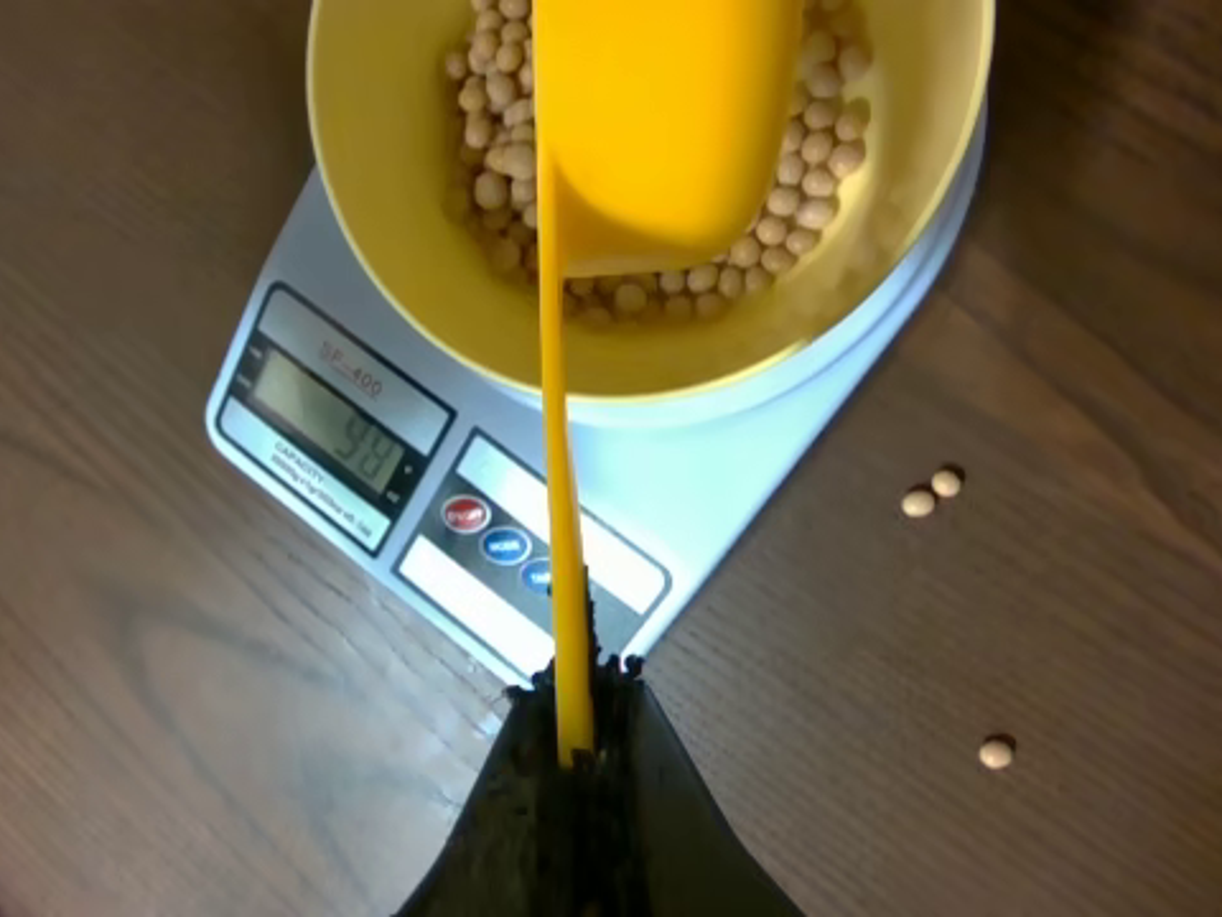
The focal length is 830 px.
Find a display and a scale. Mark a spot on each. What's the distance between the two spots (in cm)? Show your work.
Display: pixel (294, 393), depth ≈ 24.4 cm
Scale: pixel (383, 441), depth ≈ 23.7 cm
Gap across the image ≈ 3.1 cm
Depth gap = 24.4 − 23.7 = 0.7 cm
Straight-line distance = √(gap across the image² + depth gap²) = √(3.1² + 0.7²) = 3.2 cm
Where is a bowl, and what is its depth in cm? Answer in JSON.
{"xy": [645, 373], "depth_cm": 15.6}
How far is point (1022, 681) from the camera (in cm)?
21.5
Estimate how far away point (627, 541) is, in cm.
21.9
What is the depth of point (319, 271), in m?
0.23
